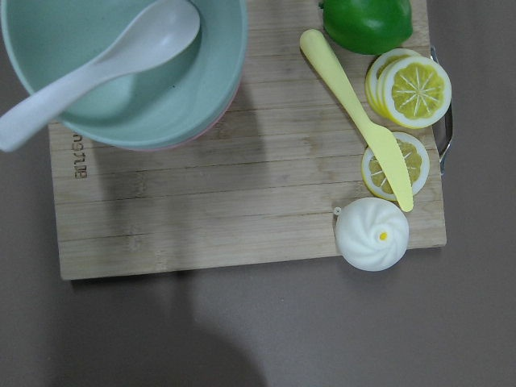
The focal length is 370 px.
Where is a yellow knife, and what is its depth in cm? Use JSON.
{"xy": [316, 48], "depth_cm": 31.2}
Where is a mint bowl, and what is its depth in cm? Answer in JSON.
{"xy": [158, 108], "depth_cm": 26.1}
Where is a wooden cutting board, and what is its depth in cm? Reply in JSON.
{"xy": [250, 193], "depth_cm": 31.8}
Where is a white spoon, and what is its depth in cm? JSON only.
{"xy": [165, 27], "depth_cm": 25.0}
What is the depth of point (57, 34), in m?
0.23
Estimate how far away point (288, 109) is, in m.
0.32
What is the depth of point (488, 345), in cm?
33.9
